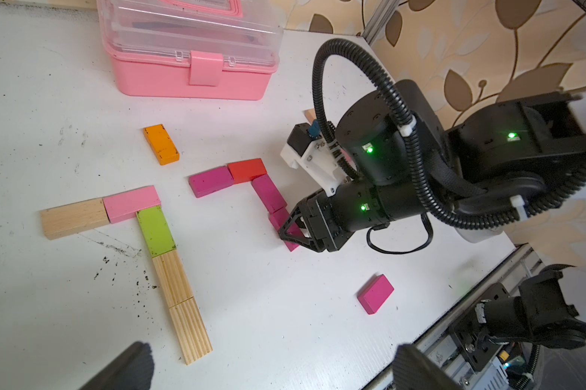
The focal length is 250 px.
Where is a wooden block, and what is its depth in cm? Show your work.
Position in the image: (72, 218)
Edges: (70, 204), (78, 232)
Size in pixels = √((78 − 70)² + (232 − 204)²) = 29 px
Actual size ≈ 3.3 cm
Depth = focal length × actual size / size in pixels = 250 × 3.3 / 29 = 28.4 cm
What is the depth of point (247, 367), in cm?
29.1
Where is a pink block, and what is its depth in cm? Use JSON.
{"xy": [122, 204], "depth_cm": 30.7}
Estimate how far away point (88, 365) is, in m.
0.24
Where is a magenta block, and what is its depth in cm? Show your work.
Position in the image: (214, 180)
Edges: (191, 188), (230, 173)
Size in pixels = √((230 − 191)² + (188 − 173)²) = 42 px
Actual size ≈ 6.0 cm
Depth = focal length × actual size / size in pixels = 250 × 6.0 / 42 = 35.7 cm
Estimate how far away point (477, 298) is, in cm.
46.5
